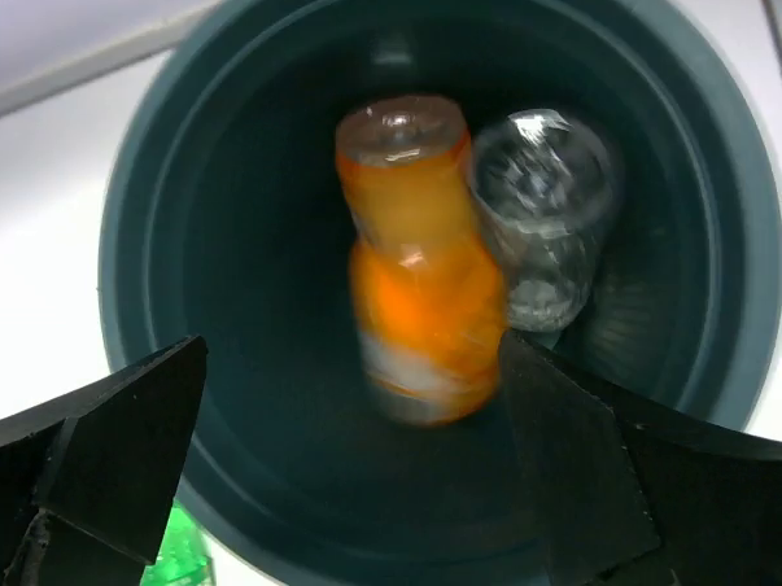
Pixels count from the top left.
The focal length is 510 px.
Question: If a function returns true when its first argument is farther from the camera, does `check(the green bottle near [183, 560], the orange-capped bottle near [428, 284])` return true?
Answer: Yes.

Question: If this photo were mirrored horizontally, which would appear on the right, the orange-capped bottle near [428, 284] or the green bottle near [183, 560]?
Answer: The green bottle.

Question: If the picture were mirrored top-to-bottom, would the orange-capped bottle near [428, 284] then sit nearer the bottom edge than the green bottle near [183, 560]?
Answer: Yes.

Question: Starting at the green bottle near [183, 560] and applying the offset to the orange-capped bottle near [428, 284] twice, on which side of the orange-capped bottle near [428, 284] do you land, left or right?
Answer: Right.

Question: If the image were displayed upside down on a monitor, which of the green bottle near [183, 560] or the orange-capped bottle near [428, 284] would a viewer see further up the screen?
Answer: The green bottle.

